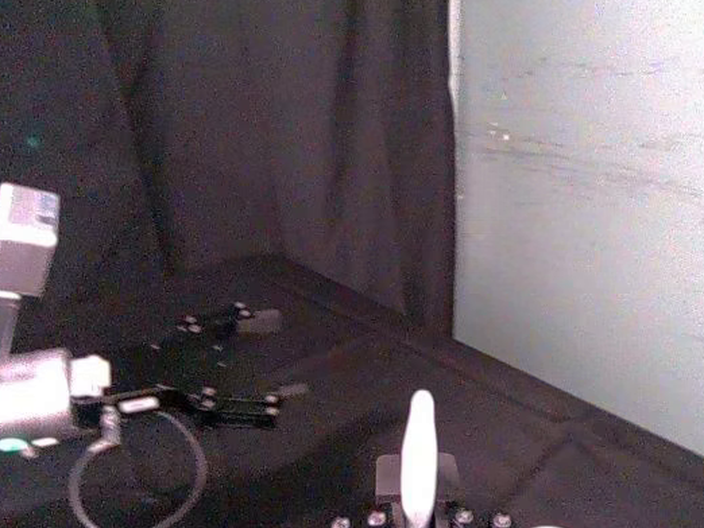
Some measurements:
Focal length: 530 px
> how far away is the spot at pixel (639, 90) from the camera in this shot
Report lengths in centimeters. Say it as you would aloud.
Sixty-six centimetres.
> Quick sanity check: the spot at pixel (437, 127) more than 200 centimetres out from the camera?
No.
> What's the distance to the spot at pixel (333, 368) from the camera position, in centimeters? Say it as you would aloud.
Fifty-eight centimetres.
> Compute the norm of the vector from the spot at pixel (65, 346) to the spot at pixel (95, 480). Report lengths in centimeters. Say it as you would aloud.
Twenty-seven centimetres.
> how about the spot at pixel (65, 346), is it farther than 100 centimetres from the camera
No.
